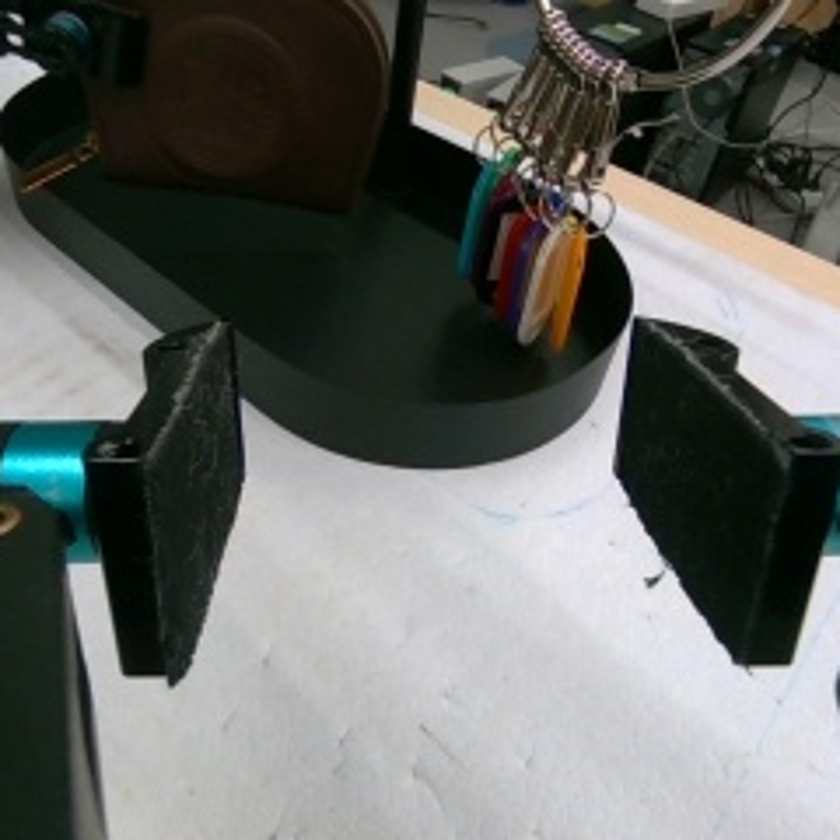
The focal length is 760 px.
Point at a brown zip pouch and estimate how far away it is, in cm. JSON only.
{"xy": [250, 113], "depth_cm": 28.2}
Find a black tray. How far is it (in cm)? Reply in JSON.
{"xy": [390, 376], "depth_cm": 27.2}
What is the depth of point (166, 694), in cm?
18.6
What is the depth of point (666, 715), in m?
0.19
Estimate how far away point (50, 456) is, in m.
0.08
